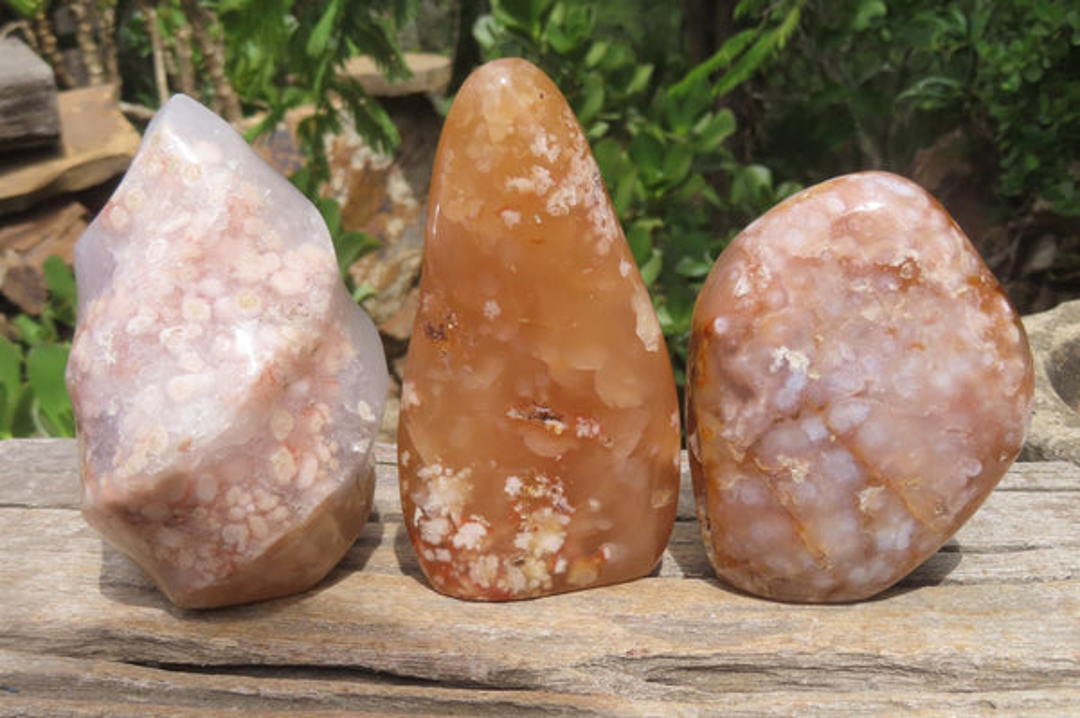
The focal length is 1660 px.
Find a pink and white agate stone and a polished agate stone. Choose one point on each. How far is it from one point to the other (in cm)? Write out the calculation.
Pink and white agate stone: pixel (222, 373), depth ≈ 40.0 cm
Polished agate stone: pixel (533, 362), depth ≈ 41.2 cm
Difference in the image plane ≈ 7.5 cm
Depth difference = 41.2 - 40.0 = 1.2 cm
Distance = √(difference in the image plane² + depth difference²) = √(7.5² + 1.2²) = 7.6 cm
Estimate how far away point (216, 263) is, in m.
0.410
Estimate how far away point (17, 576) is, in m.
0.445
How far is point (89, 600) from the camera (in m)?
0.431
